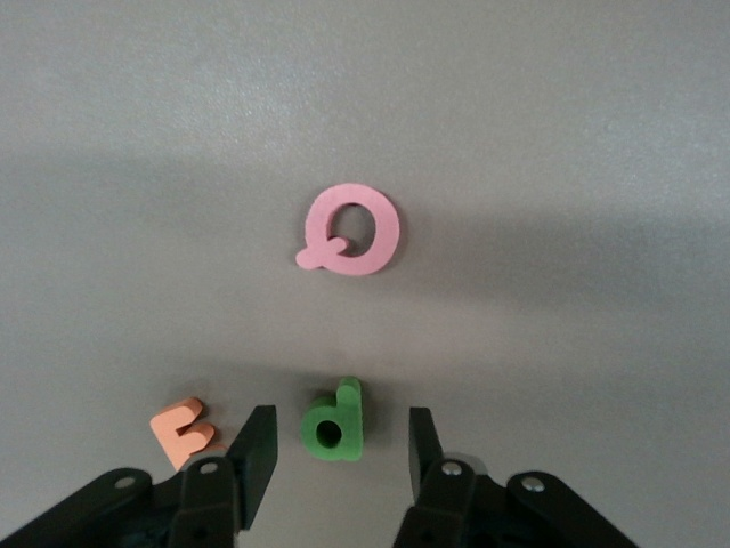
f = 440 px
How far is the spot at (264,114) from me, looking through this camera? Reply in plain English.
Depth: 15.5 centimeters.
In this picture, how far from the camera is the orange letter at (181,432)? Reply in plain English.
It's roughly 18.2 centimeters from the lens.
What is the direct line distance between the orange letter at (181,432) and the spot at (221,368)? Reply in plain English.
~3.3 centimeters
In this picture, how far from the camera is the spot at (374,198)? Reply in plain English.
About 15.0 centimeters.
